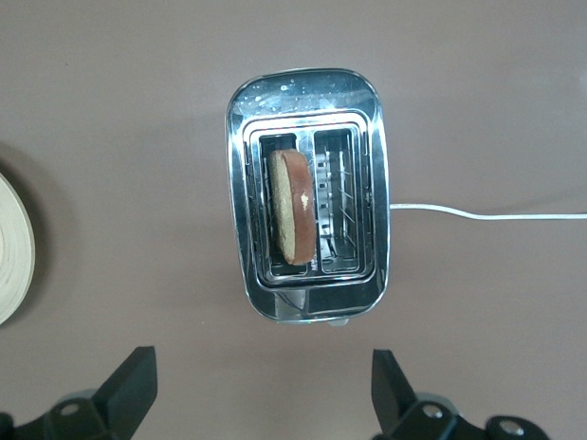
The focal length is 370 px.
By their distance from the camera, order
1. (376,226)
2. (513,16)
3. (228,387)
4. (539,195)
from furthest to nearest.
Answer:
(228,387) → (539,195) → (513,16) → (376,226)

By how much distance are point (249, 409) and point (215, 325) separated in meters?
0.15

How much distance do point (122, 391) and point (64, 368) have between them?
1.923ft

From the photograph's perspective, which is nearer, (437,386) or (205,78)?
(205,78)

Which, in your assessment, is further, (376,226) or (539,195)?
(539,195)

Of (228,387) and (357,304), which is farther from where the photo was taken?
(228,387)

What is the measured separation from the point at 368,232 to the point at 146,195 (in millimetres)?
339

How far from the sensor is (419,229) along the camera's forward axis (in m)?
0.55

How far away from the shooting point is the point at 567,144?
0.53 meters

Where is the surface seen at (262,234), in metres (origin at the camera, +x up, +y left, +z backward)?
(-0.015, 0.031, -0.366)

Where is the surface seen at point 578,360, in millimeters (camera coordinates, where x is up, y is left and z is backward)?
(-226, -457, -580)

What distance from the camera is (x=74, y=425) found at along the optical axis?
0.322 ft

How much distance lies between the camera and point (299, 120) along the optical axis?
1.125ft

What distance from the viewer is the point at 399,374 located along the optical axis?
0.12 m

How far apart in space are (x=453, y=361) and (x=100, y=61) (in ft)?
2.28

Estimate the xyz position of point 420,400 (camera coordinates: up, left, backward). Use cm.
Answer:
(-5.7, -4.0, -11.5)

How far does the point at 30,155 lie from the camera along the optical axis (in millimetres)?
529

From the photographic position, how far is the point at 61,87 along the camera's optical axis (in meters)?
0.51

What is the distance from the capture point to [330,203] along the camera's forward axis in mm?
420

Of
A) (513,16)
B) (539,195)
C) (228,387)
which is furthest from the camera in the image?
(228,387)

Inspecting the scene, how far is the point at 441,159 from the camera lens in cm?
53.1

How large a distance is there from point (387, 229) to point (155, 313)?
390mm

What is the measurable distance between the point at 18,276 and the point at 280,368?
0.41m
